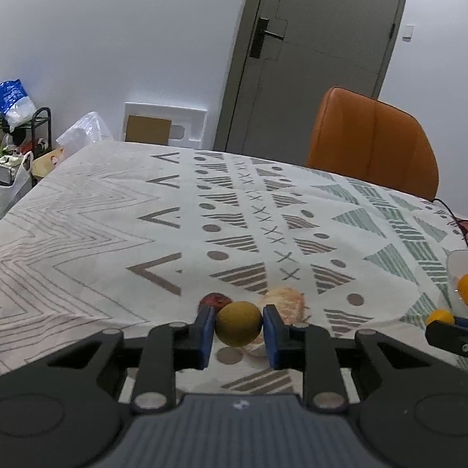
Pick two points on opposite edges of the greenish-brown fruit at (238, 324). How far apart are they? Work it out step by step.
Physical size ~ 2.1 cm
Opposite edges: (238, 301), (238, 347)
Apparent size = 347 - 301 = 46 px
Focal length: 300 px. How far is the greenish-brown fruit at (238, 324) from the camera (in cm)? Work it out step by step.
Distance = focal length * physical size / apparent size = 300 * 2.1 / 46 = 13.7 cm
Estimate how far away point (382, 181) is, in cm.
82.1
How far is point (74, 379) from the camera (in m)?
0.061
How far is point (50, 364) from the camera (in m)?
0.069
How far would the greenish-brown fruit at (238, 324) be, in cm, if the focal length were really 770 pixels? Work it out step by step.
Distance = focal length * physical size / apparent size = 770 * 2.1 / 46 = 35.2 cm
